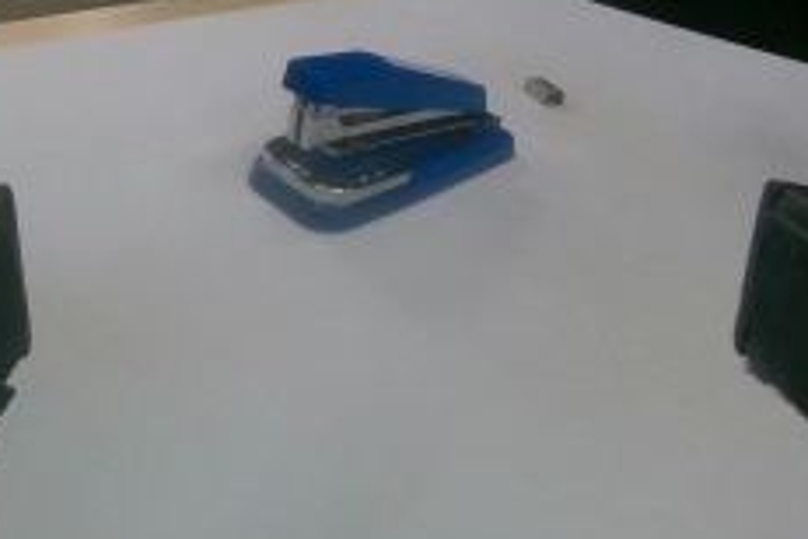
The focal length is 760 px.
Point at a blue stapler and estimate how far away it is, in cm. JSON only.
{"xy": [397, 134], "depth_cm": 33.3}
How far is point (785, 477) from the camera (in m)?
0.215
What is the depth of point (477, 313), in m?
0.269
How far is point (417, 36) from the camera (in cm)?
53.7
